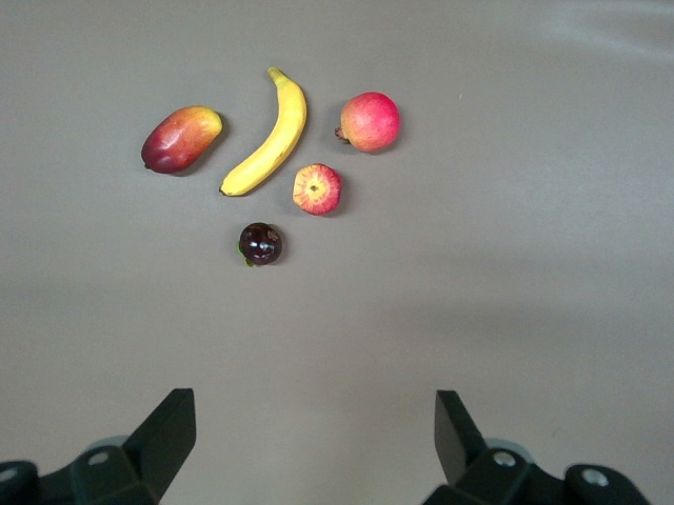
Guess how far point (359, 168) is from the lens.
Answer: 23.4 inches
Guess how far point (36, 384) is from the lens.
Answer: 25.8 inches
Guess how far point (369, 336) is from the lens.
Answer: 24.5 inches
Guess how far point (484, 95) is from the lens.
Answer: 22.6 inches
Guess how far point (364, 358) is from the lens.
Answer: 24.7 inches
Guess how far point (608, 198) is from the lens.
Answer: 22.9 inches
